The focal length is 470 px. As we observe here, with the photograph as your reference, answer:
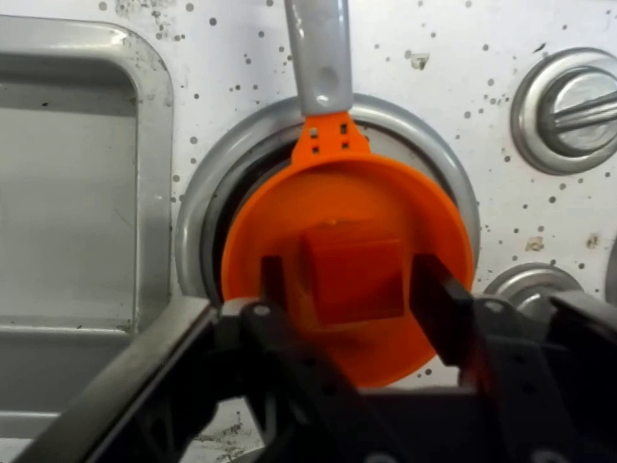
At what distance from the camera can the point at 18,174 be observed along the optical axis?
0.259 meters

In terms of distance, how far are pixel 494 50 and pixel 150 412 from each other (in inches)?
7.75

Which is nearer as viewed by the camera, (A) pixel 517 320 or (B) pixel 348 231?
(A) pixel 517 320

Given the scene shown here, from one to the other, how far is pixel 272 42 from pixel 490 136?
0.343 ft

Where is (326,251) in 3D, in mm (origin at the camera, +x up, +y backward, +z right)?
(-7, -164, 6)

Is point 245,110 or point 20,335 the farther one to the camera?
point 20,335

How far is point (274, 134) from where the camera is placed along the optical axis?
7.62 inches

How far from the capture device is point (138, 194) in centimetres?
19.7

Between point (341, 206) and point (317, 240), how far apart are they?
0.023m

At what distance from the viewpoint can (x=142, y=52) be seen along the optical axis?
18.6 centimetres

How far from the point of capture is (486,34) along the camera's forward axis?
0.206 metres

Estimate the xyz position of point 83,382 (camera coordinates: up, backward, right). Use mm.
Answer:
(-80, -240, -118)

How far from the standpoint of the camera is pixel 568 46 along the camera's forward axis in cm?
21.2

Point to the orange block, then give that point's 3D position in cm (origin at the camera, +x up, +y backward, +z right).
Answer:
(358,280), at (-1.7, -16.6, 1.7)

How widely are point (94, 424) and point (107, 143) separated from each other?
0.699 feet

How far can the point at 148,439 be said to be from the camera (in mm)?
84

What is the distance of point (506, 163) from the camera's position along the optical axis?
220mm

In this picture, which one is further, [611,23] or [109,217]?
[109,217]

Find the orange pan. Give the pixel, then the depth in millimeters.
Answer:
[263, 211], 173 millimeters
